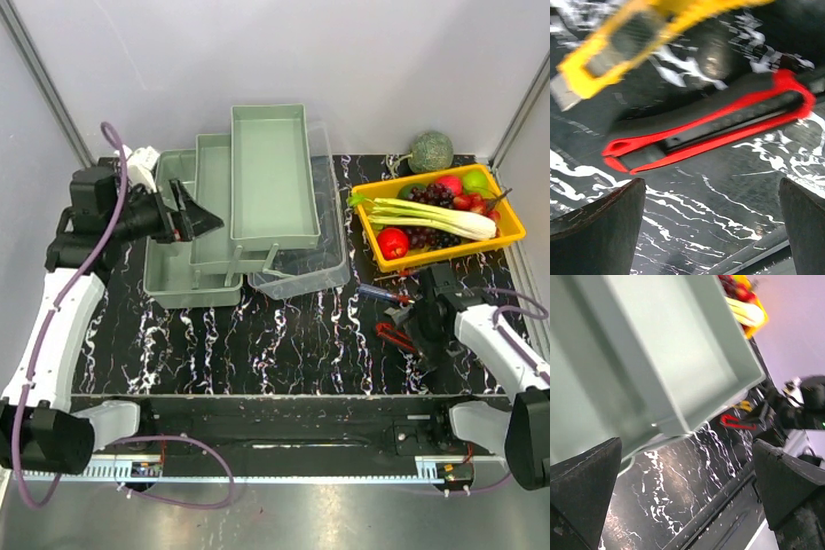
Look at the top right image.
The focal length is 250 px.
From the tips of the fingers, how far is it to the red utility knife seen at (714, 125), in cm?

3.6 centimetres

